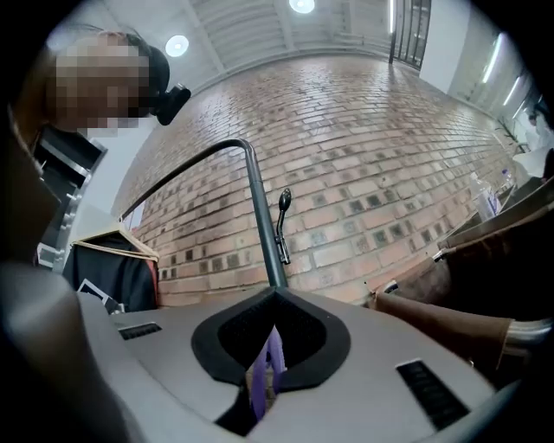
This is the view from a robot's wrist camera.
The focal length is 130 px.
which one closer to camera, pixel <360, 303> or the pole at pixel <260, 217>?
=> the pole at pixel <260, 217>
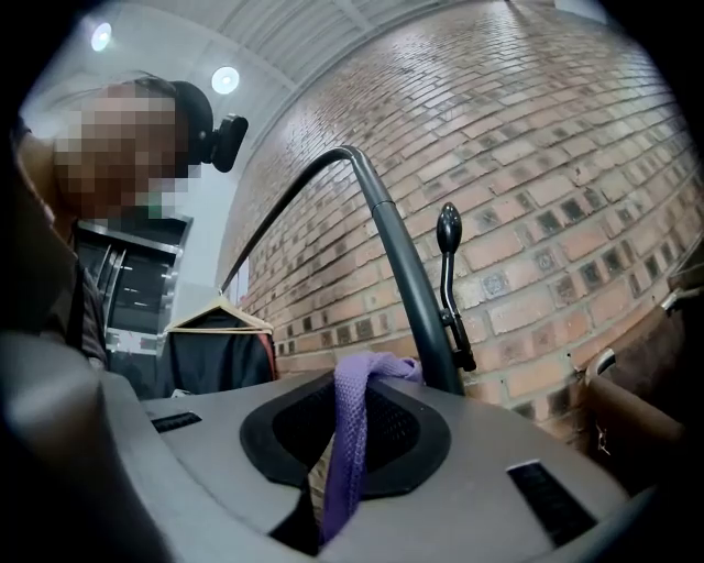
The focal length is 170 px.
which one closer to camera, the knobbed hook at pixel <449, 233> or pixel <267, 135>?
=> the knobbed hook at pixel <449, 233>
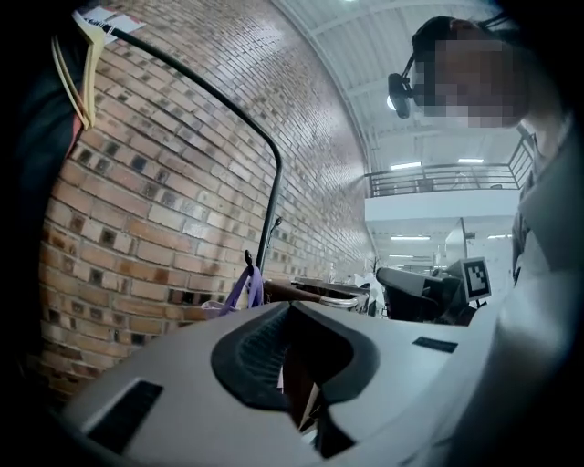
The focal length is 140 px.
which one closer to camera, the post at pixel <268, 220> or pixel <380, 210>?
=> the post at pixel <268, 220>
